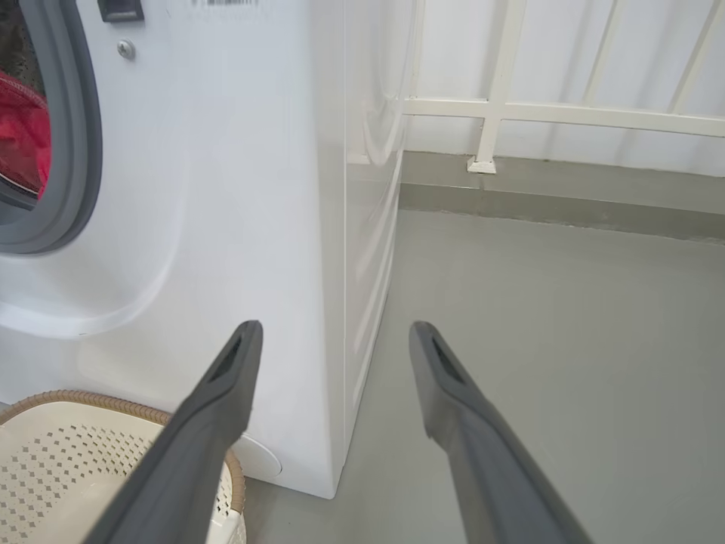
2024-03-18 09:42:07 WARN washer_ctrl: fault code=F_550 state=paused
Depth of point (456, 307) from the viewer? -> approximately 650 mm
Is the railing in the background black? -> No, the railing is cream or off-white.
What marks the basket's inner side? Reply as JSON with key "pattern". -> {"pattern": "small holes"}
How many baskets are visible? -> One basket
The grey floor at (595, 339) vs the washing machine at (264, 226): is the first one farther from the camera? -> yes
What is the direct line distance between the grey floor at (595, 339) and the grey gasket at (83, 150)? -> approximately 681 mm
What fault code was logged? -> F_550
